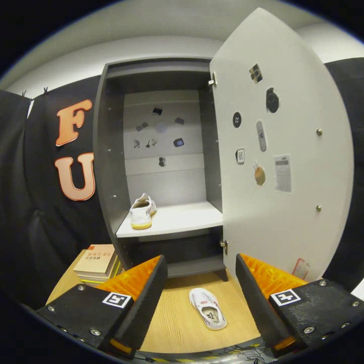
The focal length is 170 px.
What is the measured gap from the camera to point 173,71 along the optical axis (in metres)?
0.462

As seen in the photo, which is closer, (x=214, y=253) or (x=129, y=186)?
(x=214, y=253)

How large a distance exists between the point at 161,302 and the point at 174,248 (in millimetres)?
265

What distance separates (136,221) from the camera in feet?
1.590

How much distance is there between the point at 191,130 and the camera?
73.1cm

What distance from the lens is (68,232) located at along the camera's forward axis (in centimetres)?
87.2

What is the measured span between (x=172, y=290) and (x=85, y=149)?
91.3 centimetres

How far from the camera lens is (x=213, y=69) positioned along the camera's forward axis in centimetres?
42.7

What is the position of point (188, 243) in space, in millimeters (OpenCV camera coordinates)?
(23, 301, 664)

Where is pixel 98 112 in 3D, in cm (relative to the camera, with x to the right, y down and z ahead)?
(-24.1, -22.5, 39.0)

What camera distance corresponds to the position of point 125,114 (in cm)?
69.1

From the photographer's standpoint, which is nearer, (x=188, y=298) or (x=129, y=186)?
(x=188, y=298)

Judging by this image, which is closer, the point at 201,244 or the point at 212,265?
the point at 212,265

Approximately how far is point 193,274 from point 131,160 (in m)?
0.584

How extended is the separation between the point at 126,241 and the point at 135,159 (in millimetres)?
396

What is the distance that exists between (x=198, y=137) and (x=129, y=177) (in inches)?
14.71

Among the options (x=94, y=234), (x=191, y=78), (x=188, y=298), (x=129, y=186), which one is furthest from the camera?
(x=94, y=234)

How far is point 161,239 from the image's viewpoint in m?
0.719

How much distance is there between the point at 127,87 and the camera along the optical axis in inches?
22.91

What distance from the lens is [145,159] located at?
724mm

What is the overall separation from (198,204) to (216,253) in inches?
9.95

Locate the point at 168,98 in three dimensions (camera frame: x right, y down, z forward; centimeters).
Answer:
(-7.4, -46.4, 70.2)

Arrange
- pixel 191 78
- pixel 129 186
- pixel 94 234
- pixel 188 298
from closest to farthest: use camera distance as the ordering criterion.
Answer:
pixel 188 298 → pixel 191 78 → pixel 129 186 → pixel 94 234
